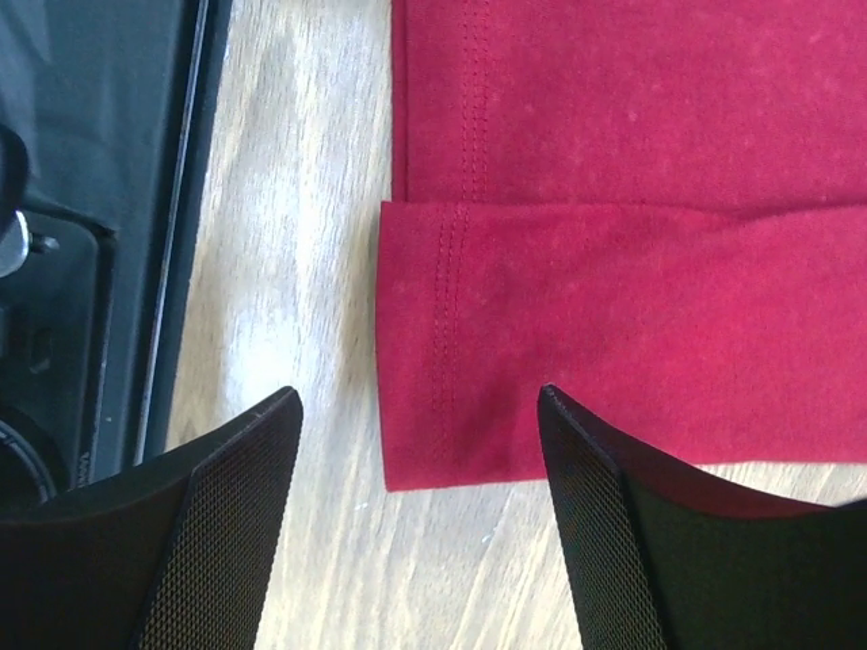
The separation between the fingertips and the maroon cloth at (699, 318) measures one hundred four millimetres.
